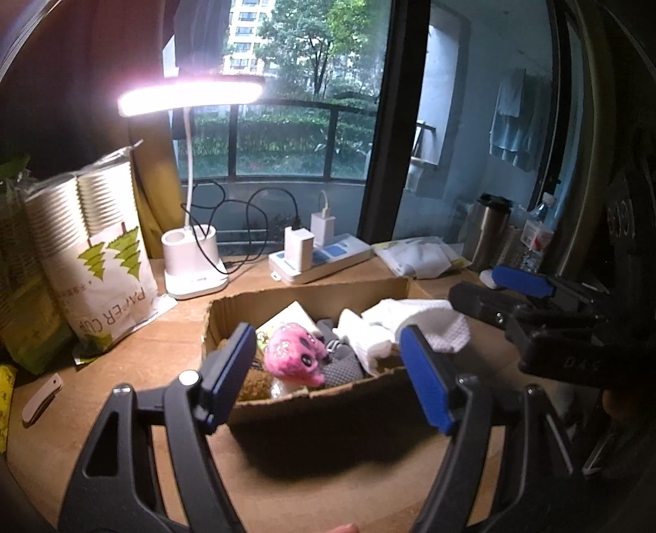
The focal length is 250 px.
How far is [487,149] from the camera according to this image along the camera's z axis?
1.58 meters

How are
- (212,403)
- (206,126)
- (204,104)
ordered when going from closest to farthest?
(212,403) → (204,104) → (206,126)

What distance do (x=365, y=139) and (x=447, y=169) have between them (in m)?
1.89

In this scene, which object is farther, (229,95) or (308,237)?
(308,237)

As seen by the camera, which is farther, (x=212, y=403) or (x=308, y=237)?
(x=308, y=237)

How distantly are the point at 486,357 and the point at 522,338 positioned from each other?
10.82 inches

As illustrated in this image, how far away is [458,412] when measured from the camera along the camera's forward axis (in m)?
0.06

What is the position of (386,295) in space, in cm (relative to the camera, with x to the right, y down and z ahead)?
(8.2, 4.2, 32.9)

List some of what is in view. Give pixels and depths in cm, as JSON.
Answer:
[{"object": "power strip", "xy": [324, 263], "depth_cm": 41.8}, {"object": "pink plush toy", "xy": [293, 359], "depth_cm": 18.8}, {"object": "open cardboard box", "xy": [312, 410], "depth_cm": 19.5}, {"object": "lit desk lamp", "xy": [191, 96], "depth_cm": 17.9}, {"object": "wooden bench", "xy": [172, 349], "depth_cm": 25.2}, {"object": "white waffle-weave cloth", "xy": [448, 332], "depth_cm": 22.3}]

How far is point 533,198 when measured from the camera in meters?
0.81

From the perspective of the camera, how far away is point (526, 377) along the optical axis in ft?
0.83

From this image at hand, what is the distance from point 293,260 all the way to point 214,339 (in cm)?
18.8

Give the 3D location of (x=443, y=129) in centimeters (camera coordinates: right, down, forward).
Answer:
(105.0, -120.0, 183.1)

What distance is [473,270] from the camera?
19.55 inches

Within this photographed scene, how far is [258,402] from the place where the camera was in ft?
0.52

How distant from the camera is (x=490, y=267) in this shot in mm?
498

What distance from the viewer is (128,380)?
0.20m

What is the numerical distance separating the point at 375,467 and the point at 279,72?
0.63 m
